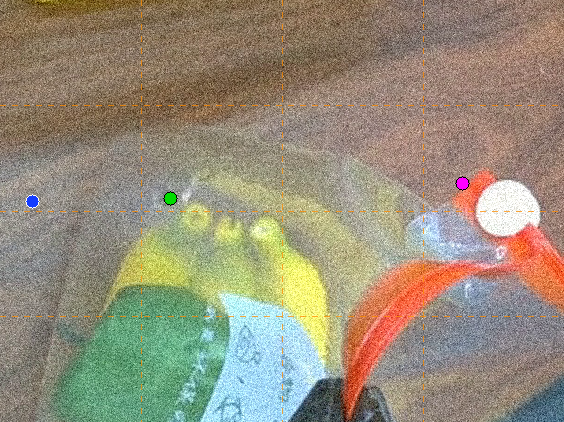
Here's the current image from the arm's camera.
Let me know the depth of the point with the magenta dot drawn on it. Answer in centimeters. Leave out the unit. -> 46.8
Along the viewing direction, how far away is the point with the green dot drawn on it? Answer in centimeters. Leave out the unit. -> 38.2
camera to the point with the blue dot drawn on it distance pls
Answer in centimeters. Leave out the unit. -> 37.1
